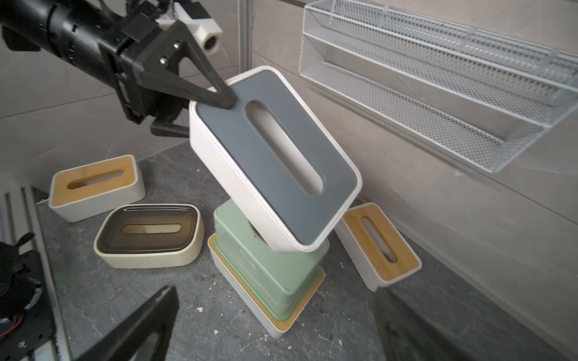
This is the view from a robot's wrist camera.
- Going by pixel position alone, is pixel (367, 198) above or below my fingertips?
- In the image, pixel (367, 198) is above the fingertips.
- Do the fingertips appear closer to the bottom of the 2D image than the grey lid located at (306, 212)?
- Yes.
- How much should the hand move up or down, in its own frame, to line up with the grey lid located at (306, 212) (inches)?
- Go 1.0 in down.
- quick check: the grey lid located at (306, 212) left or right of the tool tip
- Pretty sure it's right.
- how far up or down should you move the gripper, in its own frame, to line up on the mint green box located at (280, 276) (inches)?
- Move 5.7 in down.
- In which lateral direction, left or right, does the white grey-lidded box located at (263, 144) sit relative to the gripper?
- That's left.
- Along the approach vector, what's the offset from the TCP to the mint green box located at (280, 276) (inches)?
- 5.2 in along the approach axis.
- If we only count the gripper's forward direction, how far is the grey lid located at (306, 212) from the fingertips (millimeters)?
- Looks like 100 mm.
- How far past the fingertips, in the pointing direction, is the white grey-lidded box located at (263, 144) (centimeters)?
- Approx. 13.1 cm.
